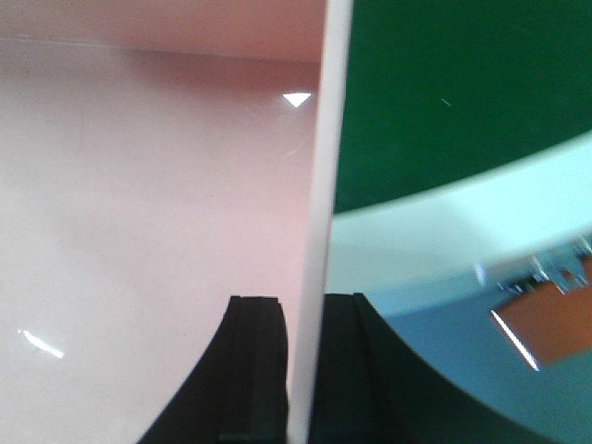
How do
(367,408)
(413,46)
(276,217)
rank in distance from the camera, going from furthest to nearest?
(413,46) > (276,217) > (367,408)

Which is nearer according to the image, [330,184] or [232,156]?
[330,184]

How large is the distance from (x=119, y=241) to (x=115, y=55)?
0.095 m

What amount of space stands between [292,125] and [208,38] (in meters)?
0.062

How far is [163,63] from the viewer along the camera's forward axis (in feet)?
0.755

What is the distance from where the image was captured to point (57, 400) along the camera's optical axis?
21.4 cm

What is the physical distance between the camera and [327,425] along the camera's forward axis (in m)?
0.077

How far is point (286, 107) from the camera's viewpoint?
0.667 feet

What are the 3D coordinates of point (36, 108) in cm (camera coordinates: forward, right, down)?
(21.3, -12.0, -4.5)

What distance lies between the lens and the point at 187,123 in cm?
20.8

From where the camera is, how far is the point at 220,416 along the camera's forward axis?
0.242 ft

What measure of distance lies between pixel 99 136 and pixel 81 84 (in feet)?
0.082

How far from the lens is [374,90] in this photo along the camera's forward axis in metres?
0.355

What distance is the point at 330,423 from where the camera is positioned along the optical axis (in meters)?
0.077

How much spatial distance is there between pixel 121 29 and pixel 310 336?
0.643ft

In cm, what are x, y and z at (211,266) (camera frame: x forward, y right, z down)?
(20.5, -3.8, 2.7)

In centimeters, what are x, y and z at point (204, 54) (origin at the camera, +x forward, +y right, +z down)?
(23.1, -4.6, -7.6)

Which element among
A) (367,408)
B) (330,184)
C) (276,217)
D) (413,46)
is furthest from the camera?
(413,46)

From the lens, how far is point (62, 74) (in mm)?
213

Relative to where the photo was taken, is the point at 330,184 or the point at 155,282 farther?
the point at 155,282

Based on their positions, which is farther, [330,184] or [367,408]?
[330,184]

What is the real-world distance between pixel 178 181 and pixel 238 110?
4.2 centimetres

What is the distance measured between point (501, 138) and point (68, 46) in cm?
28.3
